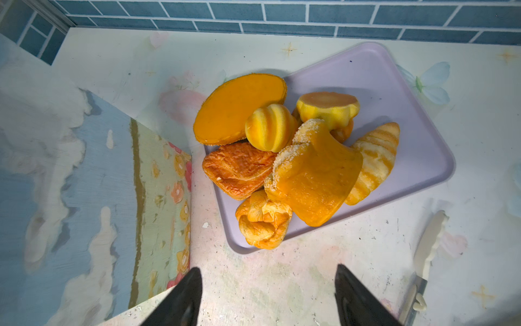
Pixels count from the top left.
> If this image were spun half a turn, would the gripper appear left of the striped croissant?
no
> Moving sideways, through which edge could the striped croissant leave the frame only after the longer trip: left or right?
left
